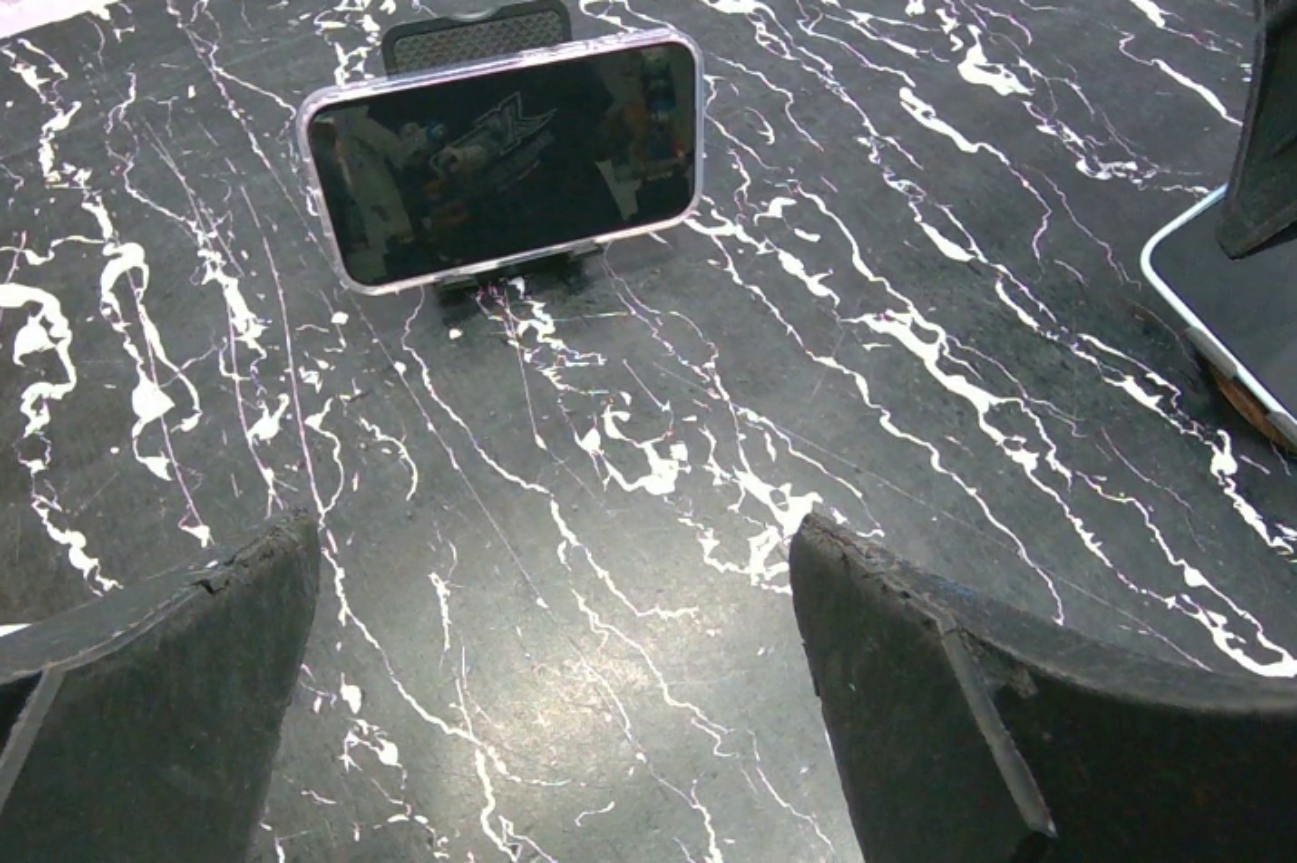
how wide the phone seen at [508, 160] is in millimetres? 74 millimetres
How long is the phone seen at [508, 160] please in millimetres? 149 millimetres
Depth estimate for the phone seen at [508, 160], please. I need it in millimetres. 291 millimetres
